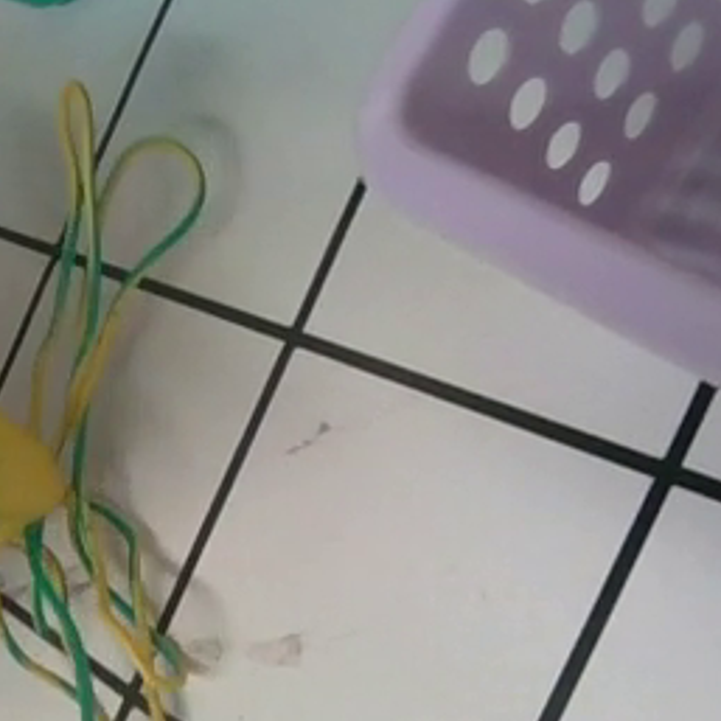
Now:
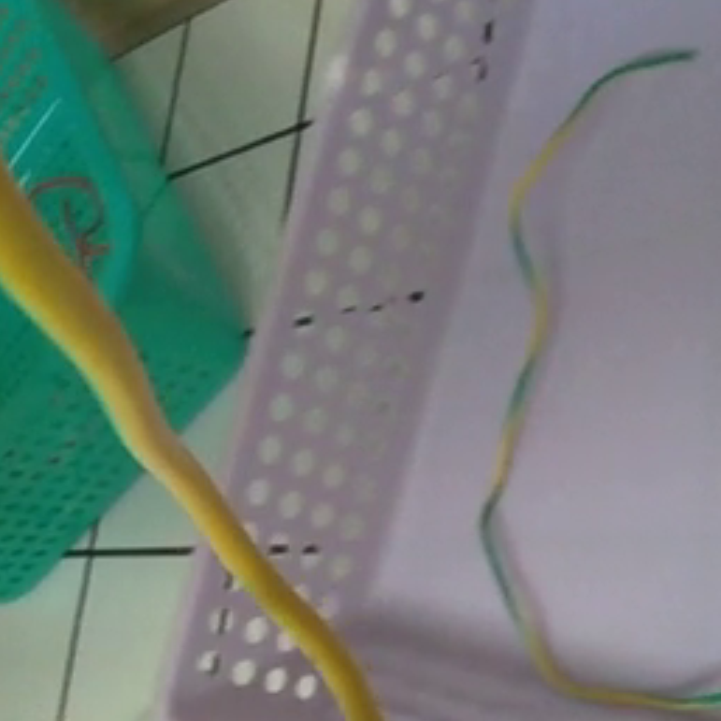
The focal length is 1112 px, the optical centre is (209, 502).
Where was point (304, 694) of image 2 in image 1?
[582, 196]
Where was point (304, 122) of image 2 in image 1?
out of view
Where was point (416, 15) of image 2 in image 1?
out of view
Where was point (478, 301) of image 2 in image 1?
out of view
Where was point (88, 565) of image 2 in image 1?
out of view
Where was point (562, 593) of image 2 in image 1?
out of view
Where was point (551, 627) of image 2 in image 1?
out of view
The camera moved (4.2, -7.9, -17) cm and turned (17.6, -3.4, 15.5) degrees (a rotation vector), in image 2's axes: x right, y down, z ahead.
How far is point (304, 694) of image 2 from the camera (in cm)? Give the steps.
In image 1: (582, 196)
Lens distortion: small
With the camera's turn undone = (582, 196) rotated by (-17.6, 3.4, -15.5) degrees = (588, 445)
Parallax in x = 588 - 304 = 284 px
Pixels from centre = 588 - 209 = 379 px
Depth = (focal length * move right - pixels from centre * move ahead) / parallax = (1112 * 4.2 - 379 * (-17)) / 284 = (4670.4 - (-6443)) / 284 = 11113.4 / 284 = 39.1 cm
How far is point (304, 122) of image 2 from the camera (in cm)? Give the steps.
In image 1: out of view, so can't triangulate
Depth by eye ≈ 50.7 cm
